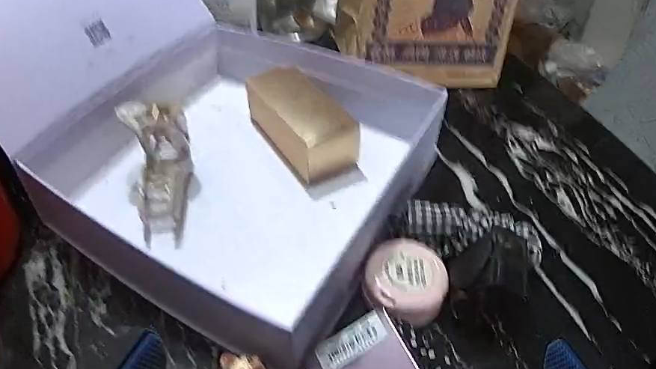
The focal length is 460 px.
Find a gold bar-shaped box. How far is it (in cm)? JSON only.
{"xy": [301, 124], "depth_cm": 31.6}
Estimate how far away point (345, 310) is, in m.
0.264
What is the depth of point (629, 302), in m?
0.278
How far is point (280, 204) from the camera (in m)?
0.314
